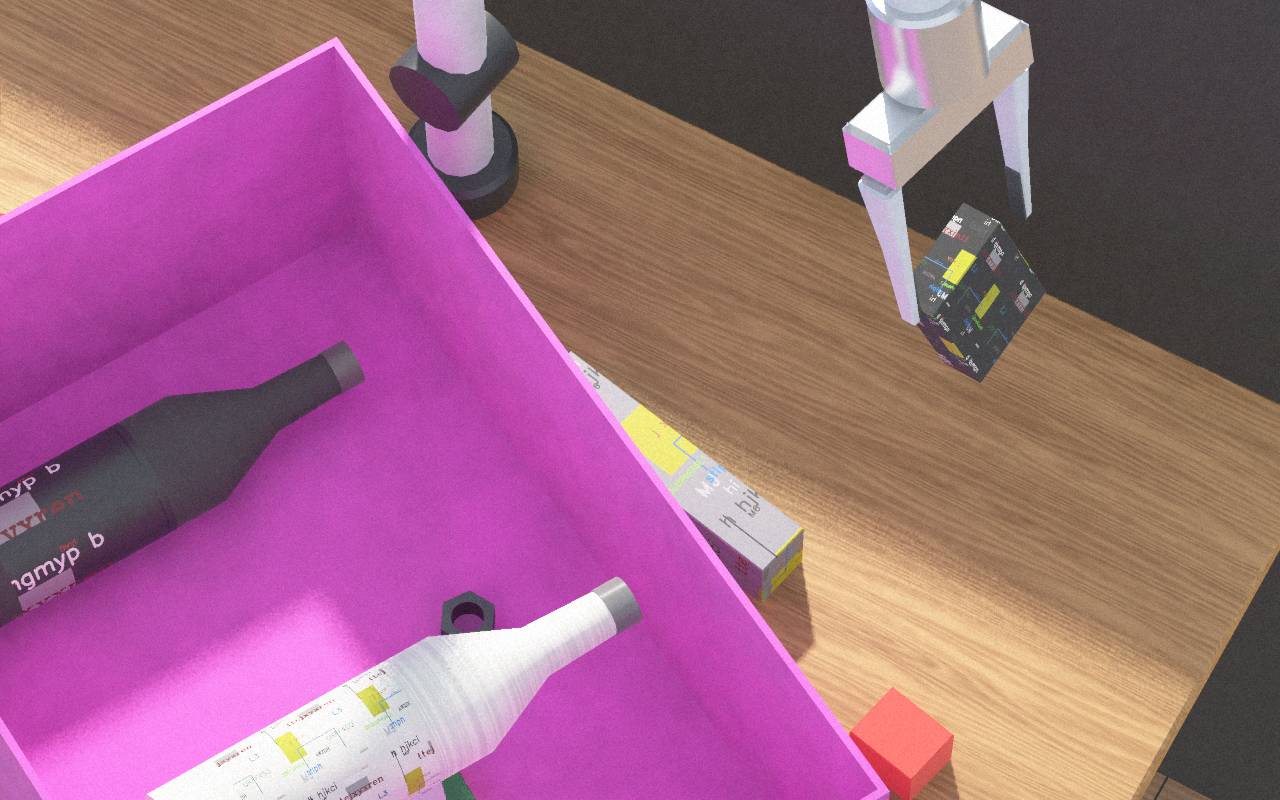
Query: For this image, determine the depth of the bottle near (409, 713). Round it.
Result: 8 ft.
Query: Is the block near (902, 744) more distant from the camera than 20 ft? (Y/N)
Result: N.
Query: How far do you reckon the box near (974, 292) is from the block near (902, 744)? Round it.
Result: 1 ft.
Query: is the point at (950, 48) more distant from the lens than the point at (1036, 438)
(Y/N)
Result: N.
Query: From the camera's point of view, is the box near (974, 292) more than 4 ft away? (Y/N)
Result: Y.
Query: Checking: how far is the point at (419, 99) from my camera right now? Round it.
Result: 9 ft.
Query: what depth is the point at (578, 465) at
Round it.
Result: 9 ft.
Query: Estimate, in the real 3D scene, the distance from the point at (419, 99) to the point at (578, 465). Round it.
Result: 1 ft.
